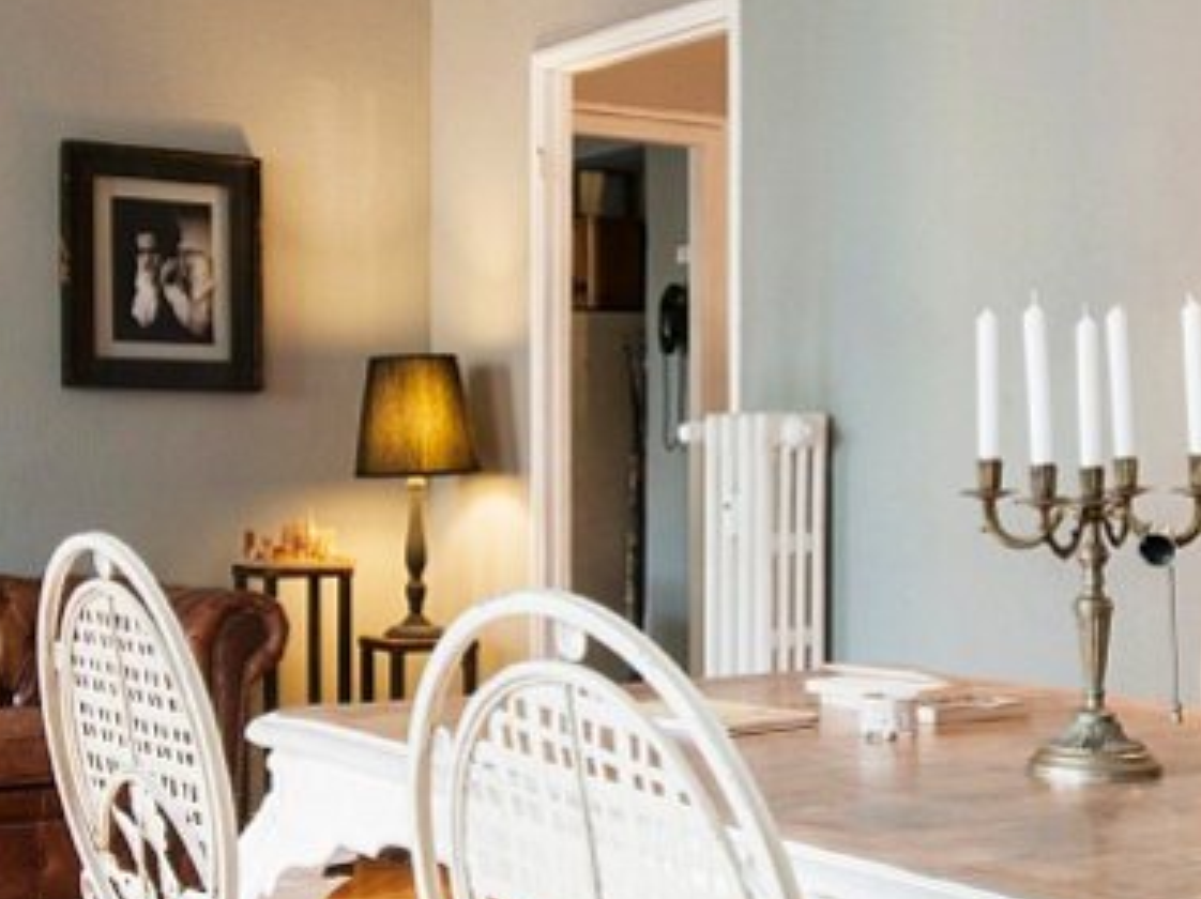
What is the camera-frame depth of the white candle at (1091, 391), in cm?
212.9
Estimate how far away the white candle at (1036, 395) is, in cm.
214.9
